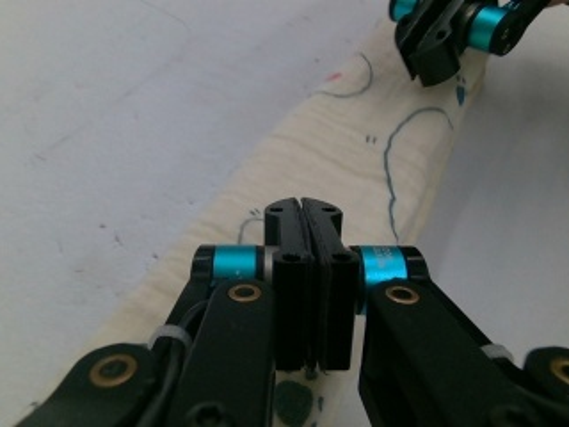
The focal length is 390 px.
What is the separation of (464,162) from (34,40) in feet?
0.79

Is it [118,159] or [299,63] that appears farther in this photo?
[299,63]

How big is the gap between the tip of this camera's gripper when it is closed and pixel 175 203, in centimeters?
6.8

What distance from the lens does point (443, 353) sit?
5.9 centimetres

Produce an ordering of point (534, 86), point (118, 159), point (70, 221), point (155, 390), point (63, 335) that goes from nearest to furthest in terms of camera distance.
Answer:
point (155, 390)
point (63, 335)
point (70, 221)
point (118, 159)
point (534, 86)

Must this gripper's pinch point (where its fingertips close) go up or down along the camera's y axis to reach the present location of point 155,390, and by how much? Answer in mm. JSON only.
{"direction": "down", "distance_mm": 18}

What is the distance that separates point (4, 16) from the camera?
0.21m

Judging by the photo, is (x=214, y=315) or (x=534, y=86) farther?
(x=534, y=86)

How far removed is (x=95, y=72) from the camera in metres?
0.20

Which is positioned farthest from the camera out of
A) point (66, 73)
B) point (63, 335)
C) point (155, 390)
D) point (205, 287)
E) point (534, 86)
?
point (534, 86)

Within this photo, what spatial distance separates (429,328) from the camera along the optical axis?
0.06 meters

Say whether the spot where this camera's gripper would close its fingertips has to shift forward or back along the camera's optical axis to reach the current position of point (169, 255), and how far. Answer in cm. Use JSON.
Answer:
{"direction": "forward", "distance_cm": 2.7}

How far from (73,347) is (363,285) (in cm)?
10.0

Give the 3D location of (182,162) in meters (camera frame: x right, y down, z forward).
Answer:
(-0.047, -0.023, 0.173)

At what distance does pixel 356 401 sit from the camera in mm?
111

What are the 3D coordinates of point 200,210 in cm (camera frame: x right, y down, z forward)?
(-3.6, -0.1, 16.0)

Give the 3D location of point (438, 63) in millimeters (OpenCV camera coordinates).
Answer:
(59, -58, 151)

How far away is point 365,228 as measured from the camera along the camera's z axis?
0.14 metres

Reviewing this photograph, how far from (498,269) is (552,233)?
1.53 inches

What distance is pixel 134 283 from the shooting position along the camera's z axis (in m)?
0.14

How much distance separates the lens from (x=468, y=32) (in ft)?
0.48

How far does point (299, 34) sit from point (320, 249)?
0.20 metres

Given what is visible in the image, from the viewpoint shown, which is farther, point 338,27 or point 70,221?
point 338,27

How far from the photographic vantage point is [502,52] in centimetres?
14.5

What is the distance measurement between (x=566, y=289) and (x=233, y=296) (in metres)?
0.16

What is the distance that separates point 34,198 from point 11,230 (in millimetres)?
16

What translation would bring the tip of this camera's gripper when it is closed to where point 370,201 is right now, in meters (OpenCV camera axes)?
(0.030, -0.012, 0.036)
